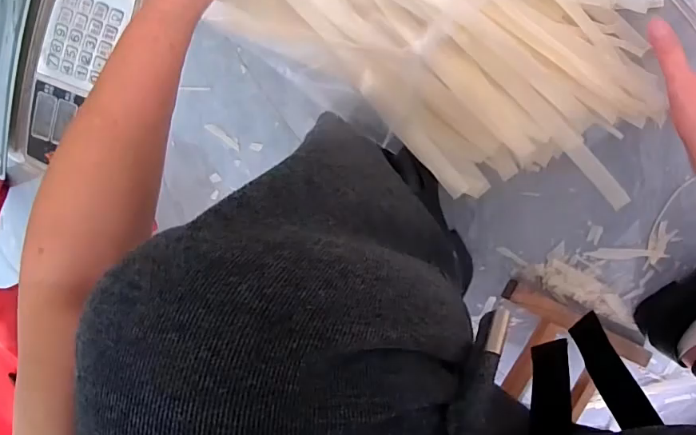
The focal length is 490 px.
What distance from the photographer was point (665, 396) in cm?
73.0

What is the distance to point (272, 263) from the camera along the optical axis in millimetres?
166

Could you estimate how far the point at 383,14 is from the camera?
36.2cm

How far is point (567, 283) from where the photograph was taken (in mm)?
569

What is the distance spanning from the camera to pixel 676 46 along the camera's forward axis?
0.282m

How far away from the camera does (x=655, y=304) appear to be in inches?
22.66

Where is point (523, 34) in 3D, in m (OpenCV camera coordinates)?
(0.136, -0.144, 0.349)

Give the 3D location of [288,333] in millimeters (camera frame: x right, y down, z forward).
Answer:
(-20, 36, 150)

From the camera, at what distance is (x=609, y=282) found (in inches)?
21.98

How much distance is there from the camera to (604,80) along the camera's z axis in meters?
0.351

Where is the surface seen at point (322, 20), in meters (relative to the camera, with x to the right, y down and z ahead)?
(-0.026, -0.156, 0.376)

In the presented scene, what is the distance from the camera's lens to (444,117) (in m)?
0.393
